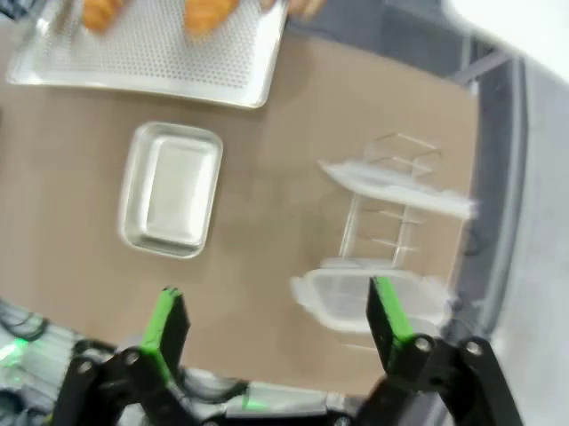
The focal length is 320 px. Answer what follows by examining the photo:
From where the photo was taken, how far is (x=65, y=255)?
485 millimetres

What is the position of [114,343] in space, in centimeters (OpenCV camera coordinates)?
(-31.0, 22.2, 48.7)

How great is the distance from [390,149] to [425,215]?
0.123 metres

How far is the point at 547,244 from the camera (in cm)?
125.9

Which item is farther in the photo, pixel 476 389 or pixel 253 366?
pixel 253 366

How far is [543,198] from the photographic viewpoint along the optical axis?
133.4 centimetres

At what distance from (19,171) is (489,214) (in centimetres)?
191.8

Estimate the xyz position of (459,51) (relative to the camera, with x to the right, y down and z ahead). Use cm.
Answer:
(96.6, -94.5, 148.1)

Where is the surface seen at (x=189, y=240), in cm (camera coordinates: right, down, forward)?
(-15.4, 3.4, 48.8)

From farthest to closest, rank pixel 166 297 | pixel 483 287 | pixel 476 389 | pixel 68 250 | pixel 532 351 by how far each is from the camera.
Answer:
1. pixel 483 287
2. pixel 532 351
3. pixel 68 250
4. pixel 166 297
5. pixel 476 389

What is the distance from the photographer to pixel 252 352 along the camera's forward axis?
1.601 feet

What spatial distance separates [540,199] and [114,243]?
73.27 inches

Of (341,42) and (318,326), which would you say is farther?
(341,42)

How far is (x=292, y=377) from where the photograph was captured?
49.1 cm

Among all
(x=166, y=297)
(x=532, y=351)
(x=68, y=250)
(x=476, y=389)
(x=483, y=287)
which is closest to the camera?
(x=476, y=389)

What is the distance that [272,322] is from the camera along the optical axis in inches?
19.30

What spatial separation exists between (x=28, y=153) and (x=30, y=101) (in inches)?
4.60

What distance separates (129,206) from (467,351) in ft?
1.678

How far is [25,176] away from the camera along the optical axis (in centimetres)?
48.3

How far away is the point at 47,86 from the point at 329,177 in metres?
0.591

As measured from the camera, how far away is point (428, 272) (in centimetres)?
50.4

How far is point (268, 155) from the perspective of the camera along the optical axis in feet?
1.621

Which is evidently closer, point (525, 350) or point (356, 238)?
point (356, 238)
